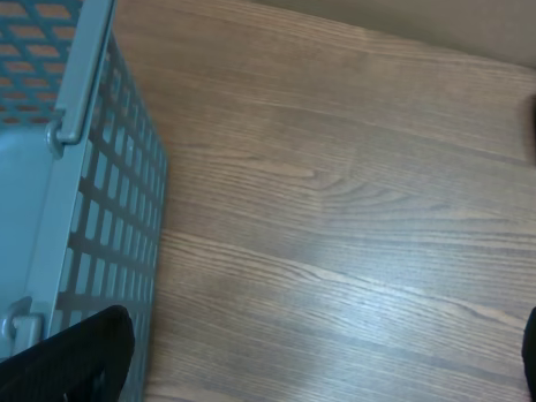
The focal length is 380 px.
<question>Could you work out how far sideways the hand has to go to line up with the grey basket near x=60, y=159?</question>
<answer>left: 14.7 cm</answer>
